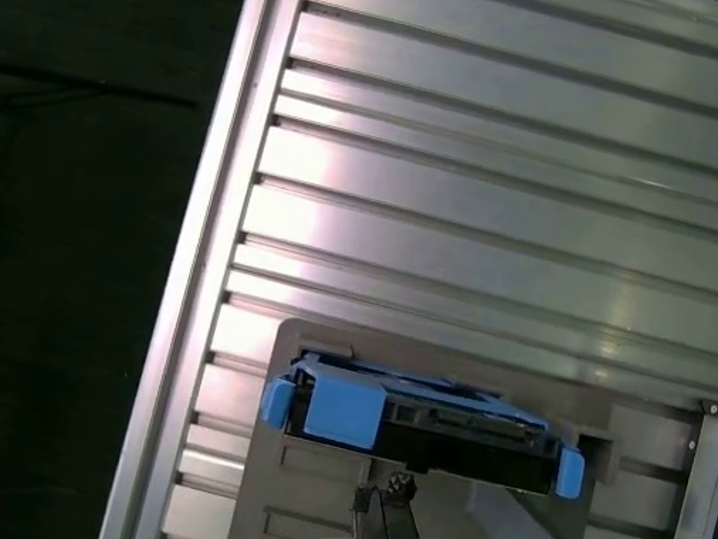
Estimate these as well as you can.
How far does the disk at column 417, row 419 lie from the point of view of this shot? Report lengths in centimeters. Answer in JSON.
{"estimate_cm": 20.5}
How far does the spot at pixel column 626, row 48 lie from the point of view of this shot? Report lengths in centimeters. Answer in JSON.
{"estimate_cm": 37.8}
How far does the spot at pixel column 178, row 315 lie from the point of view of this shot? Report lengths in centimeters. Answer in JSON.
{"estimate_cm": 35.5}
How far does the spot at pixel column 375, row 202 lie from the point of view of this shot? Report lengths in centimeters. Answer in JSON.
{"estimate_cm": 36.7}
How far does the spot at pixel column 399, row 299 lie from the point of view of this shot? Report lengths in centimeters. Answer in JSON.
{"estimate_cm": 36.3}
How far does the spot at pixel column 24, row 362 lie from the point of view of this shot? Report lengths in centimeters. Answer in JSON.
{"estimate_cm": 113.2}
